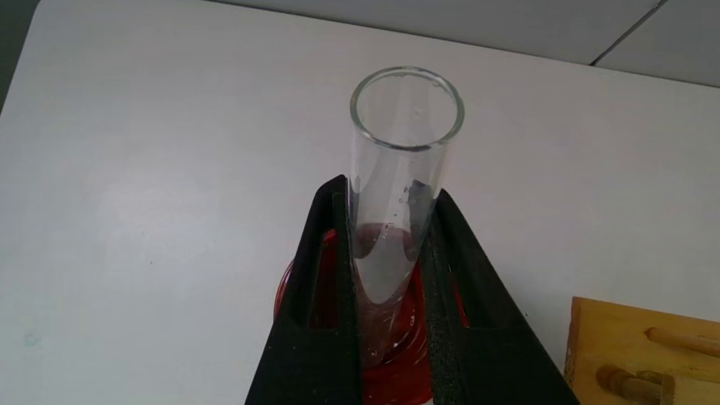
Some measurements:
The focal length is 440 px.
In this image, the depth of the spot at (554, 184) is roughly 297 millimeters.
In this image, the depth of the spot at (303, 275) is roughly 95 millimeters.
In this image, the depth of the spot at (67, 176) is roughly 287 millimeters.
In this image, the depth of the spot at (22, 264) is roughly 275 millimeters.
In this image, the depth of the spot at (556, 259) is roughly 288 millimeters.
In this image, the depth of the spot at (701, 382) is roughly 190 millimeters.
